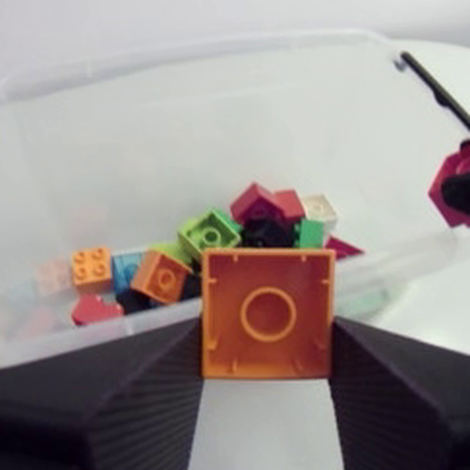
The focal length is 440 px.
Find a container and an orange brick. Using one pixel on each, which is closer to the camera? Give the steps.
Container: pixel (132, 138), depth ≈ 28.0 cm
Orange brick: pixel (265, 283), depth ≈ 10.6 cm
Compare the depths: 10.6 < 28.0
Closer to the camera: orange brick
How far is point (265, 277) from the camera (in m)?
0.11
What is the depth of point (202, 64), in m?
0.27
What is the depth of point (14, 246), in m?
0.21
